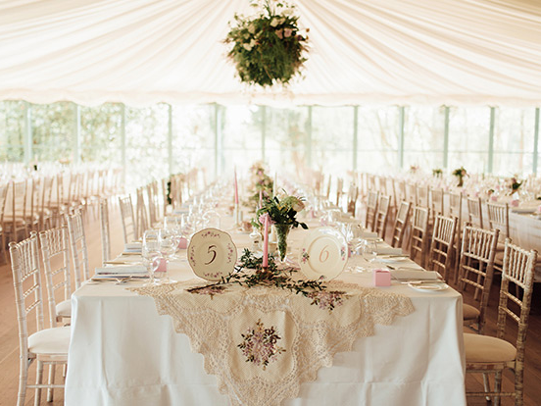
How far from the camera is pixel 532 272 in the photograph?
304cm

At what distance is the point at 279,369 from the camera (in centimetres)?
264

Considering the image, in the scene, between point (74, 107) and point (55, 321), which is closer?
point (55, 321)

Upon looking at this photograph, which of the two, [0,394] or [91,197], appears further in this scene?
[91,197]

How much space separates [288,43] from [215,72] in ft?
18.4

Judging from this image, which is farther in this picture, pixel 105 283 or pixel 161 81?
pixel 161 81

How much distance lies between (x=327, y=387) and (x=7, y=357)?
2.44m

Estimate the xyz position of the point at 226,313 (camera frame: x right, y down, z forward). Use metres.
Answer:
(-0.19, 0.49, 2.66)

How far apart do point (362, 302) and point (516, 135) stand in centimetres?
1447

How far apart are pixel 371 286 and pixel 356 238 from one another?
64cm

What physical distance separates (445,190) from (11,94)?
26.7 ft

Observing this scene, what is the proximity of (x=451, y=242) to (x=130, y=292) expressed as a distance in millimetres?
2453

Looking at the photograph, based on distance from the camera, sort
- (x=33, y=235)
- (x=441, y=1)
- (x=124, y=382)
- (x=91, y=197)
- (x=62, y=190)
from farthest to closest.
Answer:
(x=91, y=197) → (x=62, y=190) → (x=441, y=1) → (x=33, y=235) → (x=124, y=382)

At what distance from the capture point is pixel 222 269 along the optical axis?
289 centimetres

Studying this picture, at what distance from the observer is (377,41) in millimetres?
7740

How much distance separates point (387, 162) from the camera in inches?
610

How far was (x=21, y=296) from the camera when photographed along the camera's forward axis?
293cm

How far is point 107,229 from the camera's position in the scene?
4735mm

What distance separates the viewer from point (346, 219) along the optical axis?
536 centimetres

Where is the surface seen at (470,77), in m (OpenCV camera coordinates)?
(3.37, -2.10, 10.07)

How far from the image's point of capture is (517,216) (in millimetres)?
6002

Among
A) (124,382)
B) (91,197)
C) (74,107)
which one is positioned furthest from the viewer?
(74,107)

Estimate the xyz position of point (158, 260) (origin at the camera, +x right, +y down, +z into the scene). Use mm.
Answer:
(-550, 281, 2912)
